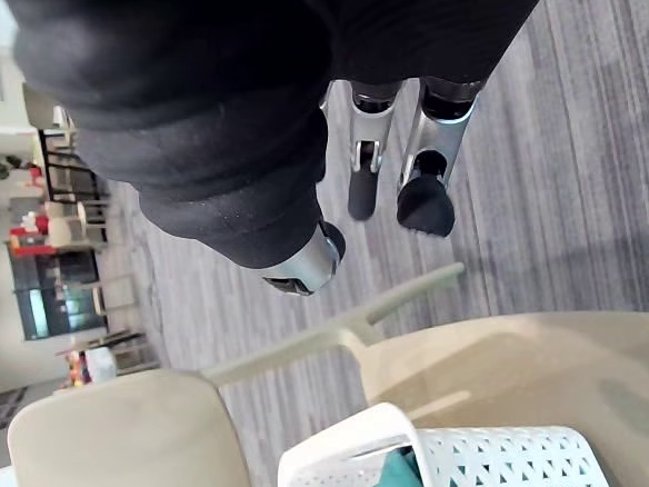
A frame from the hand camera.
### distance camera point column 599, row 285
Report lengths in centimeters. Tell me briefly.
It's about 53.4 cm away.

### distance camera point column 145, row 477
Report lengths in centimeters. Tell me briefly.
It's about 31.0 cm away.

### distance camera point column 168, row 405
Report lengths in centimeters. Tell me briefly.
It's about 32.5 cm away.

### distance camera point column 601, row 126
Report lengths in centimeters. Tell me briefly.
It's about 51.7 cm away.

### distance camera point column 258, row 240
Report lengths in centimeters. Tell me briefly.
It's about 7.7 cm away.

